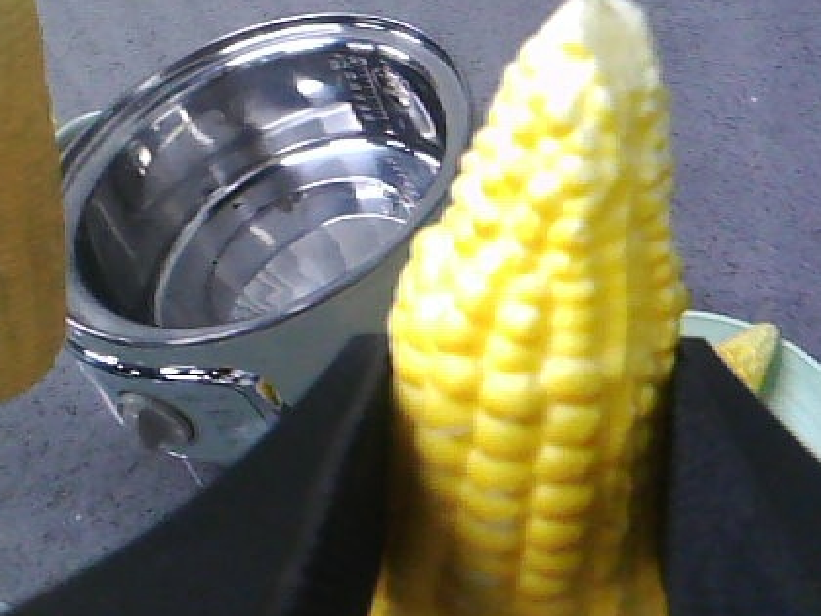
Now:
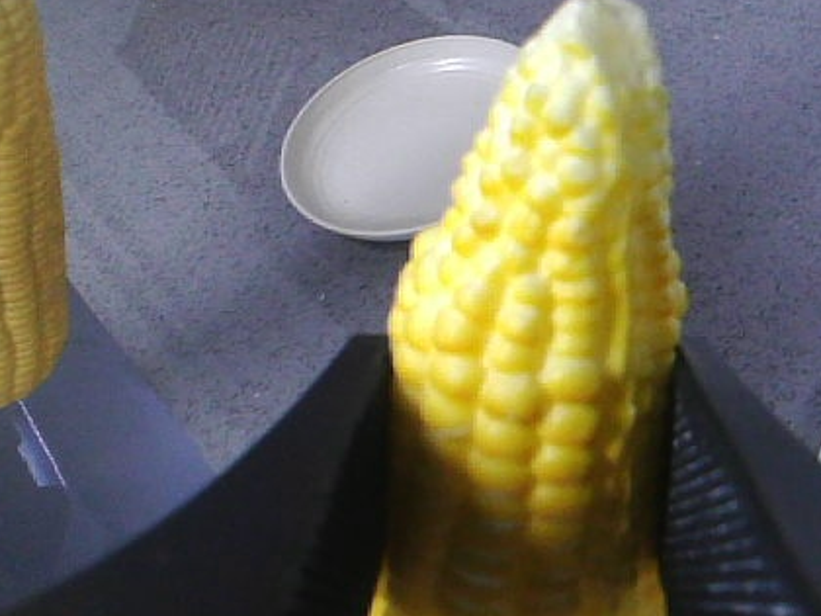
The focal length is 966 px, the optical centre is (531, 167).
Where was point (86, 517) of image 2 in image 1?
out of view
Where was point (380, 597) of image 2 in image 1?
moved
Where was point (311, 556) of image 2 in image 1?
on the gripper
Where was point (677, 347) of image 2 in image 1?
on the gripper
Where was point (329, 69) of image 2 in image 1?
hidden
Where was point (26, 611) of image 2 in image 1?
on the gripper
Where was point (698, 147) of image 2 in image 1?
hidden
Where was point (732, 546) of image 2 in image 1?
on the gripper
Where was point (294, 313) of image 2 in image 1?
[102, 480]
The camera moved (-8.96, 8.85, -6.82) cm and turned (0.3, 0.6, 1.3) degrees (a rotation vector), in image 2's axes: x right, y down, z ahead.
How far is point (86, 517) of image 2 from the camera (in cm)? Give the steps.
Same point in image 1: out of view, so can't triangulate
Depth ≈ 55.2 cm
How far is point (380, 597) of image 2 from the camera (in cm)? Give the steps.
Same point in image 1: it moved, so can't triangulate
Depth ≈ 11.1 cm
